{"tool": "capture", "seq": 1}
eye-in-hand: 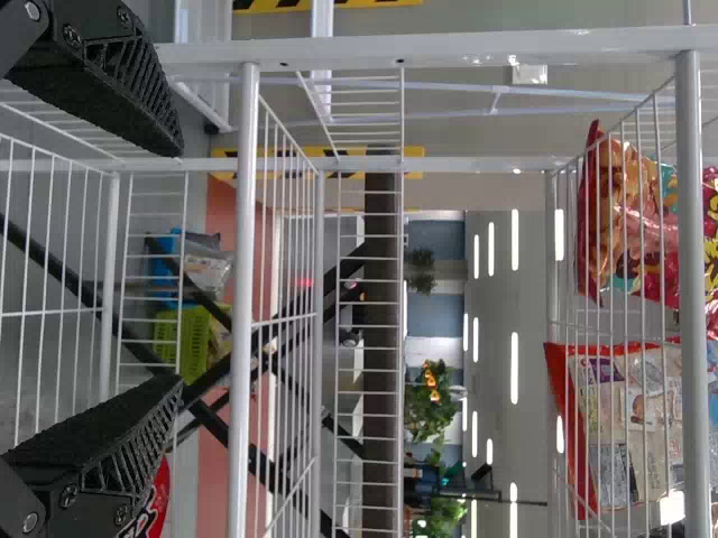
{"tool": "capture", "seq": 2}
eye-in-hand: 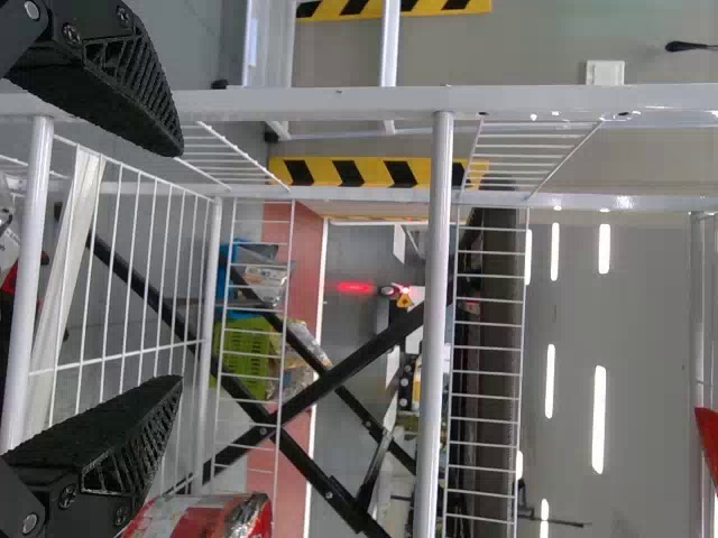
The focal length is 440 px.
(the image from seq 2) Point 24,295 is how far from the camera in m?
From the lens, point 24,295 is about 0.3 m away.
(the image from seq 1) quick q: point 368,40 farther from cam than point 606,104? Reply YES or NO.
NO
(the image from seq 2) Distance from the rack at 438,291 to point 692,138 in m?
Between point 692,138 and the rack at 438,291, the distance is 1.6 m.
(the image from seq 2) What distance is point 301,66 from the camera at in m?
The depth of point 301,66 is 1.7 m.
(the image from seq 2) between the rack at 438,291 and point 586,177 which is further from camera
Between the rack at 438,291 and point 586,177, the one lying at greater depth is point 586,177.
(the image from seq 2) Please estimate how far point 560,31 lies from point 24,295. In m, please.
Measured point to point, point 560,31 and point 24,295 are 1.7 m apart.
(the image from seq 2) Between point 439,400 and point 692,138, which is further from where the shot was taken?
Between point 692,138 and point 439,400, the one lying at greater depth is point 692,138.
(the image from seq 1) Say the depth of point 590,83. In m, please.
The distance from the camera to point 590,83 comes out to 1.5 m.
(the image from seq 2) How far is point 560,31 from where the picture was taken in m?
From where the picture was taken, point 560,31 is about 1.5 m away.
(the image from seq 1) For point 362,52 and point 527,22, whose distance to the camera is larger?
Of point 362,52 and point 527,22, the one sitting further away is point 527,22.
